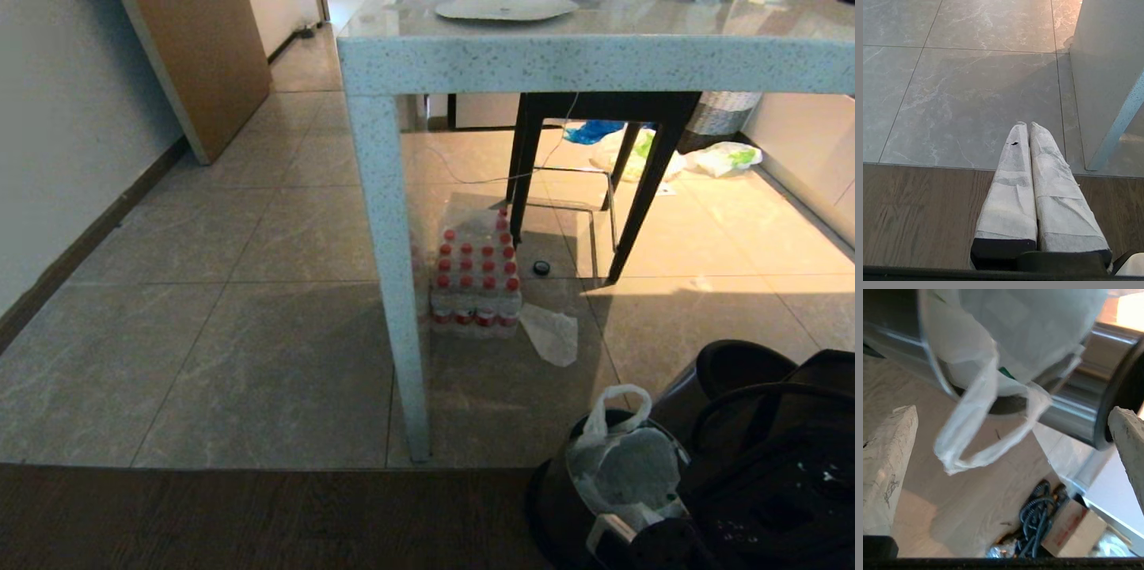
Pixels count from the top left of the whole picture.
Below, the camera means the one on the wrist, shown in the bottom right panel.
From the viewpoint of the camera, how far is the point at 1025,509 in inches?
42.52

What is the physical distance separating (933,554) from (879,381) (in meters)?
0.561

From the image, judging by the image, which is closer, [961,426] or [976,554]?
[961,426]

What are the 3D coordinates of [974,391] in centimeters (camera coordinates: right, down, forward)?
(-1.9, -2.5, 16.5)

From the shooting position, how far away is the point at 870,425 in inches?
18.26

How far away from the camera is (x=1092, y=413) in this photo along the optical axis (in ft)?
1.243

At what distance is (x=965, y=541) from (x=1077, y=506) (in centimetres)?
75.3

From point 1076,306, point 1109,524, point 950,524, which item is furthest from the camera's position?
point 1109,524

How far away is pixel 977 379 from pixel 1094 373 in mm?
263

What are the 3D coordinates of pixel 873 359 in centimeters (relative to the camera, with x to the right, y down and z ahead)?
(-22.4, -12.2, 42.4)

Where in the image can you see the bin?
(899,331)

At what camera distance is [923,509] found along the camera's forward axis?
660 mm

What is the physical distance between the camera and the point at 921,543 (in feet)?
2.357

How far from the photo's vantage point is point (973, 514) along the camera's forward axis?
844 millimetres

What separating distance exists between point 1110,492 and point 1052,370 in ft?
3.575

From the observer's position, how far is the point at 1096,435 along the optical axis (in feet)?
1.319
